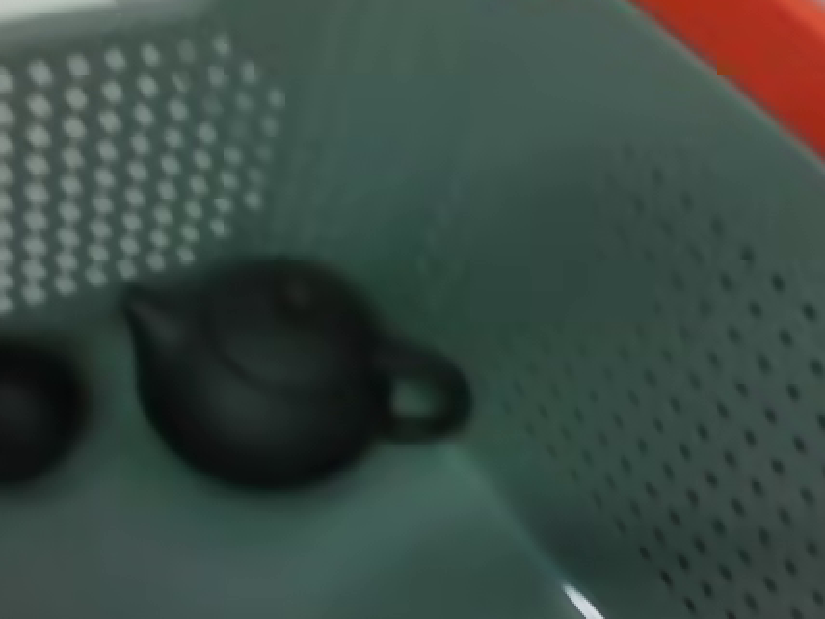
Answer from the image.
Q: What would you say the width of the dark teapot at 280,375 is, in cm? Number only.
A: 8.2
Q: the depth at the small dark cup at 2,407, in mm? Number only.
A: 344
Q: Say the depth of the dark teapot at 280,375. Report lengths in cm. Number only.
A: 33.7
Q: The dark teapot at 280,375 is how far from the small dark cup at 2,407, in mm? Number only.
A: 83
